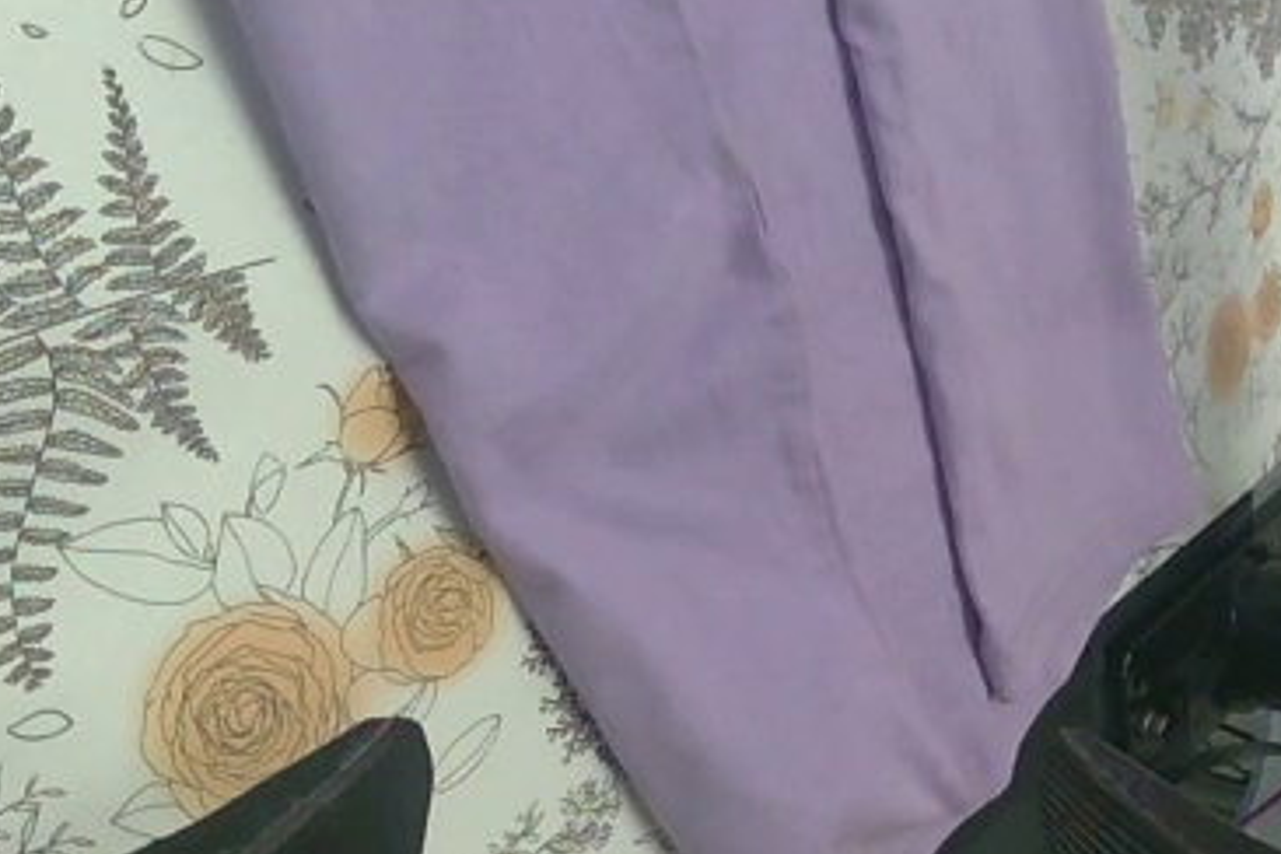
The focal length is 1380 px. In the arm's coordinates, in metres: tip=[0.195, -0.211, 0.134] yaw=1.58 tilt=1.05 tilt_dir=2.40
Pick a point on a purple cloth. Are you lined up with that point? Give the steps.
Purple cloth: pixel (687, 64)
Where the gripper would land if lowered vertically: (176, 608)
Error right in the picture ≈ 0.116 m
Error up in the picture ≈ 0.100 m
Picture right, in the arm's axes = (cos(yaw), sin(yaw)) = (cos(1.58), sin(1.58)) = (-0.009, 1.000)
Picture up, in the arm's axes = (-sin(yaw), cos(yaw)) = (-1.000, -0.009)
Move = error right × picture right + error up × picture up = 0.116 × (-0.009, 1.000) + 0.100 × (-1.000, -0.009) = (-0.101, 0.115) m
Target = tip + move = (0.195, -0.211) + (-0.101, 0.115) = (0.094, -0.096) m
Distance to move = √((-0.101)² + 0.115²) = 0.153 m
Lined up (within 0.02 m)? 0.153 ≥ 0.02, so no
